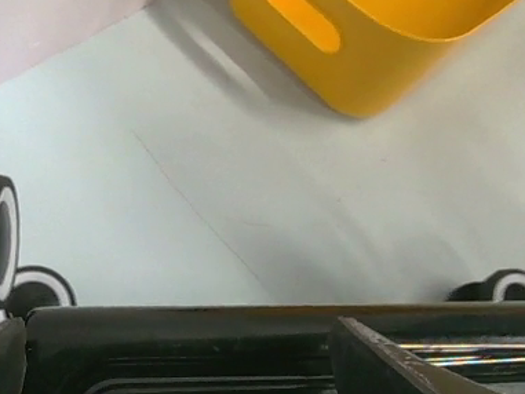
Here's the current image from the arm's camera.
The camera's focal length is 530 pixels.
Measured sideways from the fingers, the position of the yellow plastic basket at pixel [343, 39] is 10.4 cm right.
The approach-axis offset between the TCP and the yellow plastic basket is 25.4 cm.
